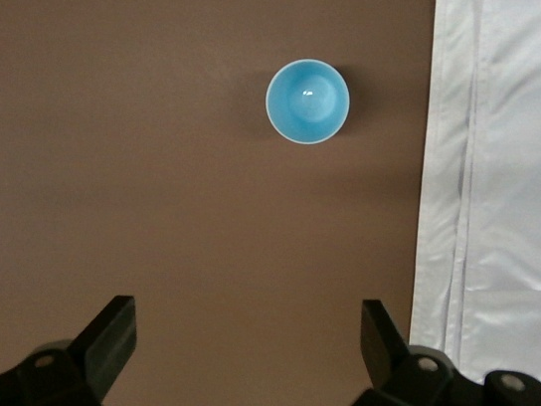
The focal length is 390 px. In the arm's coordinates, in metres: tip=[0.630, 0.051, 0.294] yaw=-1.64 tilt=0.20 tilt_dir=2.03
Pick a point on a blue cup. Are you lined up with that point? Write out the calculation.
Blue cup: pixel (306, 95)
Spot straight below the gripper: (308, 176)
Error right in the image ~ 0.000 m
Error up in the image ~ 0.094 m
Image right, in the arm's axes = (cos(yaw), sin(yaw)) = (cos(-1.64), sin(-1.64)) = (-0.069, -0.998)
Image up, in the arm's axes = (-sin(yaw), cos(yaw)) = (0.998, -0.069)
Move = error right * image right + error up * image up = 0.000 * (-0.069, -0.998) + 0.094 * (0.998, -0.069) = (0.094, -0.006) m
New position = tip + move = (0.630, 0.051) + (0.094, -0.006) = (0.724, 0.045) m
Distance to move = sqrt(0.094**2 + (-0.006)**2) = 0.094 m
Lined up (within 0.02 m)? 0.094 >= 0.02, so no
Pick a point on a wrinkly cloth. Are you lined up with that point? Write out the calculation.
Wrinkly cloth: pixel (501, 282)
Spot straight below the gripper: (308, 176)
Error right in the image ~ 0.221 m
Error up in the image ~ -0.121 m
Image right, in the arm's axes = (cos(yaw), sin(yaw)) = (cos(-1.64), sin(-1.64)) = (-0.069, -0.998)
Image up, in the arm's axes = (-sin(yaw), cos(yaw)) = (0.998, -0.069)
Move = error right * image right + error up * image up = 0.221 * (-0.069, -0.998) + (-0.121) * (0.998, -0.069) = (-0.136, -0.212) m
New position = tip + move = (0.630, 0.051) + (-0.136, -0.212) = (0.494, -0.161) m
Distance to move = sqrt((-0.136)**2 + (-0.212)**2) = 0.252 m
Lined up (within 0.02 m)? 0.252 >= 0.02, so no
